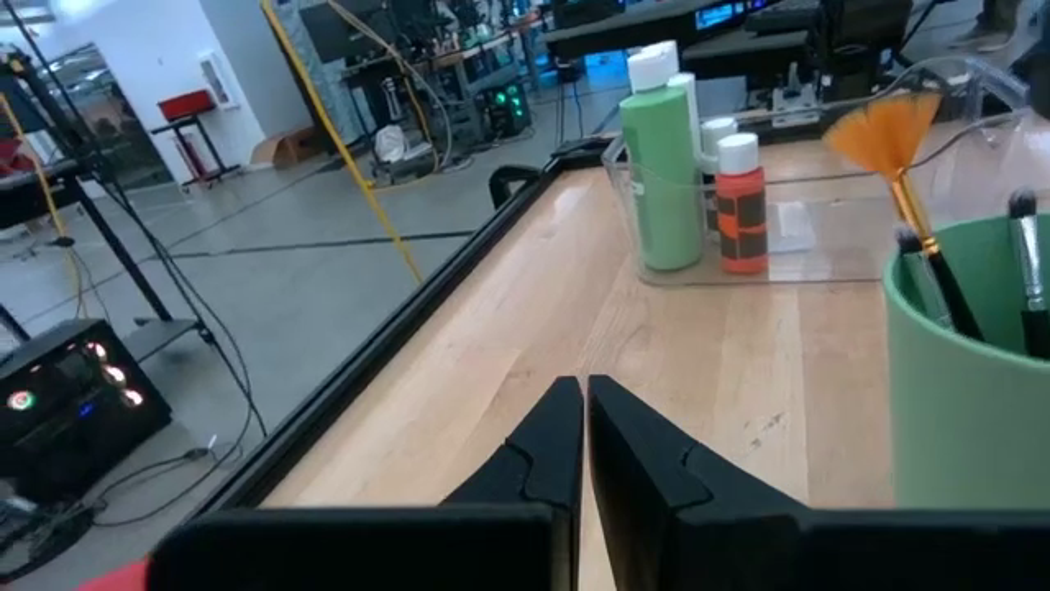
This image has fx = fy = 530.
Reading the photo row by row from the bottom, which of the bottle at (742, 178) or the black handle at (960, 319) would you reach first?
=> The black handle
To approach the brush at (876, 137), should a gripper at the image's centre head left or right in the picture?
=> Right
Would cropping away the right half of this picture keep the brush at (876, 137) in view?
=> No
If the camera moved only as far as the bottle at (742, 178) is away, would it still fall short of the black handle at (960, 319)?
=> No
